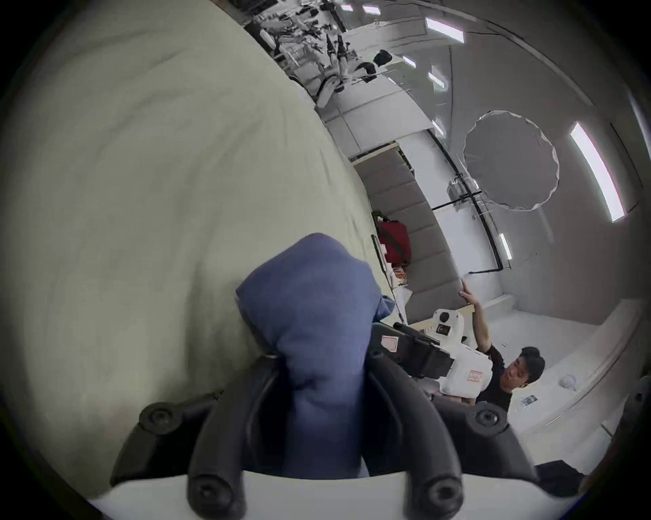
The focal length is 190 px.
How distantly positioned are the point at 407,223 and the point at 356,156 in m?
2.116

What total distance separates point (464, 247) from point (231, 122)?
7.455 metres

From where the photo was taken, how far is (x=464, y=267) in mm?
5646

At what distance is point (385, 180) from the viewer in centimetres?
114.0

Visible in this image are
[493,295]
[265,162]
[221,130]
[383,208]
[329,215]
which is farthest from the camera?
[493,295]

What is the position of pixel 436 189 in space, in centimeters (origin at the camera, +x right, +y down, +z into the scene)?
(396.7, -254.8, 589.2)

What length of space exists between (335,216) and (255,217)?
0.773ft

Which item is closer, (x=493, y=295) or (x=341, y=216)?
(x=341, y=216)

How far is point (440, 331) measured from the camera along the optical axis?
8.76 inches

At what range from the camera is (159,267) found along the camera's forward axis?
6.3 cm

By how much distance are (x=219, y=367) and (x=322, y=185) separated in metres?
0.349

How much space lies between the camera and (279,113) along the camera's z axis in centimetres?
27.5

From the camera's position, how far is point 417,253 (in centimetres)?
97.7

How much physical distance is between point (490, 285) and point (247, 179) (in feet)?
26.133

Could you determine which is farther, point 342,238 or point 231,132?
point 342,238

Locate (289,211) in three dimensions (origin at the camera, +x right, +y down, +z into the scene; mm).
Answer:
(-38, -52, 194)

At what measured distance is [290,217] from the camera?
7.53 inches

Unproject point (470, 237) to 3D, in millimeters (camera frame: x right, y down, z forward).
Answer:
(5114, -825, 5581)

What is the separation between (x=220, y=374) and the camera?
0.235ft

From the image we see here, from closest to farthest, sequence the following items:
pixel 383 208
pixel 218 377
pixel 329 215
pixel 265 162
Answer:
1. pixel 218 377
2. pixel 265 162
3. pixel 329 215
4. pixel 383 208

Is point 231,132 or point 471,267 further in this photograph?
point 471,267

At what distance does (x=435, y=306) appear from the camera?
0.896m

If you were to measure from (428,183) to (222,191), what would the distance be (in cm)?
747.2
